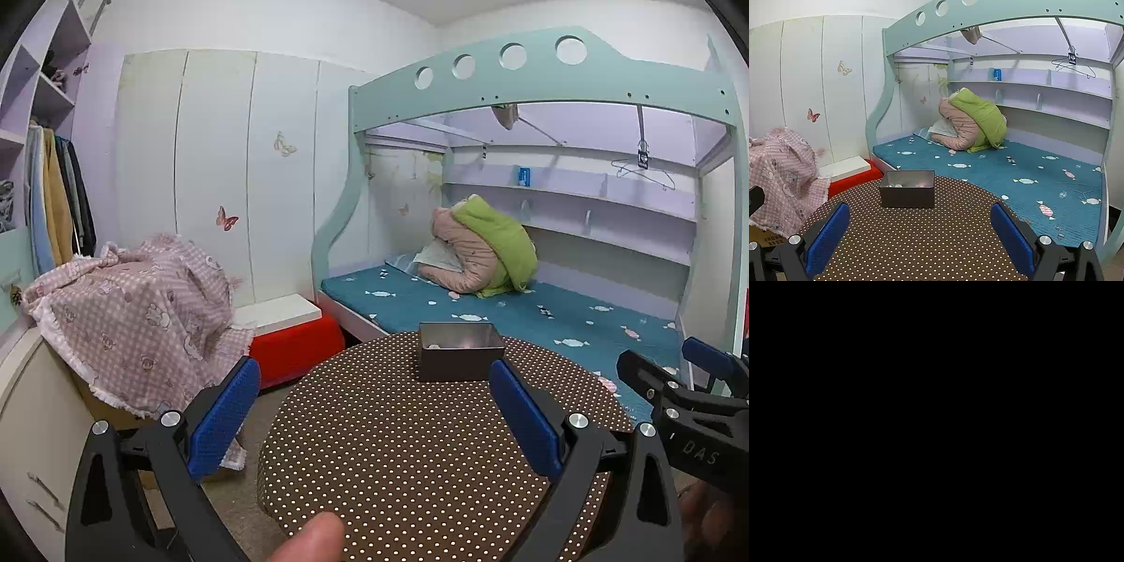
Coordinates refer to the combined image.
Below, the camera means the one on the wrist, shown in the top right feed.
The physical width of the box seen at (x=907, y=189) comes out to 141 millimeters.
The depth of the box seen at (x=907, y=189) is 433 millimeters.
